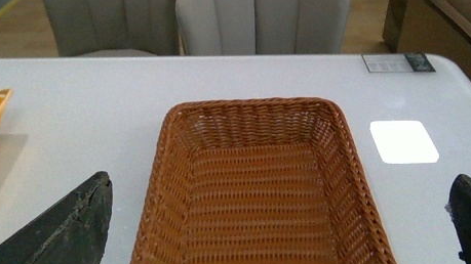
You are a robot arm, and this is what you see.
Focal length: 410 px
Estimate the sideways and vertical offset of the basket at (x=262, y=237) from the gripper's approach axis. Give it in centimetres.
right by 0.8 centimetres and down by 30.9 centimetres
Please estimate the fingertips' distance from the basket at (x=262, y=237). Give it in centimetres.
39.5 centimetres
